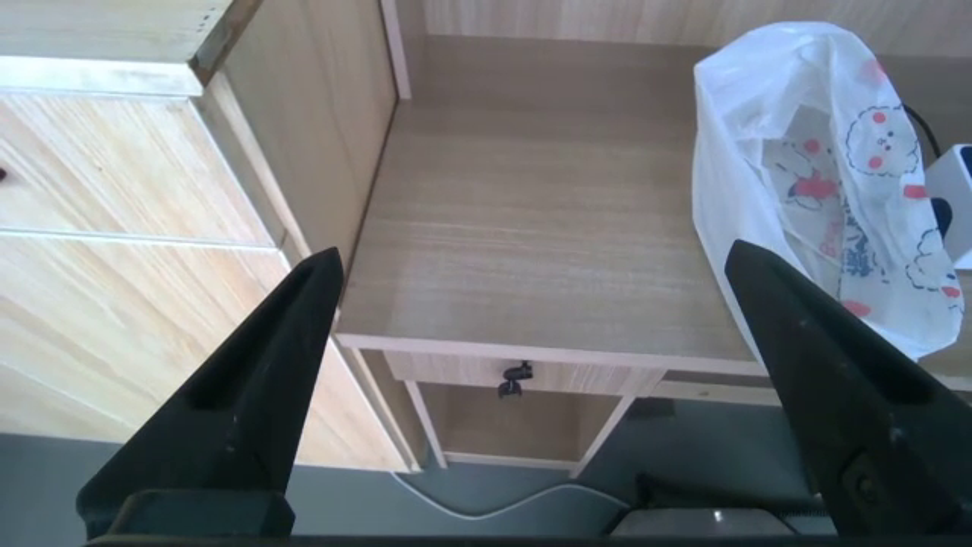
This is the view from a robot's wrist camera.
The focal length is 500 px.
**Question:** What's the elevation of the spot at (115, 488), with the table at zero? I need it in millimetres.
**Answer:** 313 mm.

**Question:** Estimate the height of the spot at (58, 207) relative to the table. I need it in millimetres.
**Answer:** 135 mm.

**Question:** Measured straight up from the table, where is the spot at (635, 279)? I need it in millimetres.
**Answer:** 0 mm.

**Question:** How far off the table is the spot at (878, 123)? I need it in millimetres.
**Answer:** 83 mm.

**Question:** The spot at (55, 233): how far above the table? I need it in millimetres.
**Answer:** 103 mm.

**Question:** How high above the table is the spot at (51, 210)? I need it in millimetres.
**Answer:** 131 mm.

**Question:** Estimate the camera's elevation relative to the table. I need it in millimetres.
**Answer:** 386 mm.

